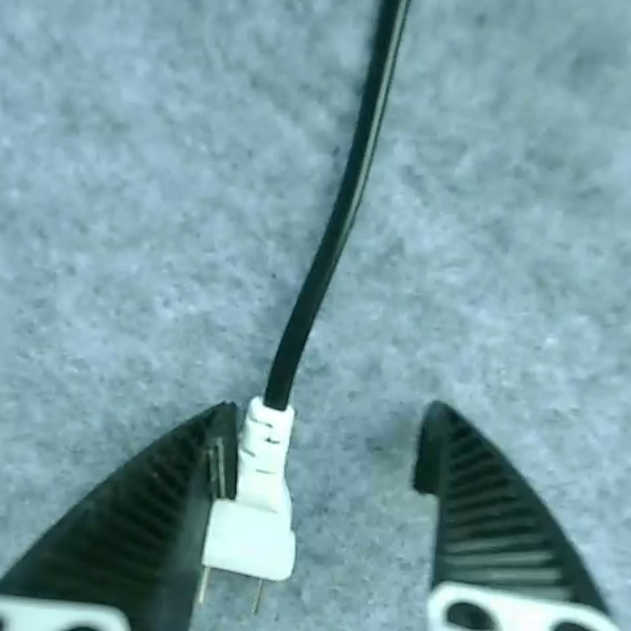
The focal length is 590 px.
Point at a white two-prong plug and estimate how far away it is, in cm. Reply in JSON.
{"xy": [248, 506], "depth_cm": 12.6}
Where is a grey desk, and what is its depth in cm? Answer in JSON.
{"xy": [4, 194], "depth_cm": 12.0}
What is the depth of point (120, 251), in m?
0.122
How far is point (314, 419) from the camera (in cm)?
13.1
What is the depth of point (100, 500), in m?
0.092
